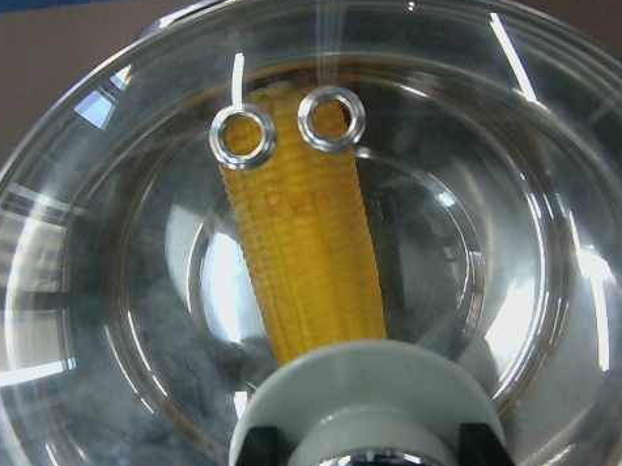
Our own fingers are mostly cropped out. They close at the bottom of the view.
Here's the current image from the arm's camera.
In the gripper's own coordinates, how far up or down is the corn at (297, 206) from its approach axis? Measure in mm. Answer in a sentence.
The TCP, moving up or down in gripper coordinates to center on the corn at (297, 206), needs to go 63 mm up.

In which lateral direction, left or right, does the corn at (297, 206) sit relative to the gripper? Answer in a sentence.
Relative to the end effector, the corn at (297, 206) falls on the left.

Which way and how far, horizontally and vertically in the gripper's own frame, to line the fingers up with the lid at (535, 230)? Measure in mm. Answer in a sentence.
In the end effector's frame, pointing the fingers straight at the lid at (535, 230) calls for a shift of 76 mm right and 51 mm up.

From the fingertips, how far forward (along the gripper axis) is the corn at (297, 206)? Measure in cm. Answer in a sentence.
Moving straight along its axis, the tool tip reaches the level of the corn at (297, 206) after 5.7 cm.

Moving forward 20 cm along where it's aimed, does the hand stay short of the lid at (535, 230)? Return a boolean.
False

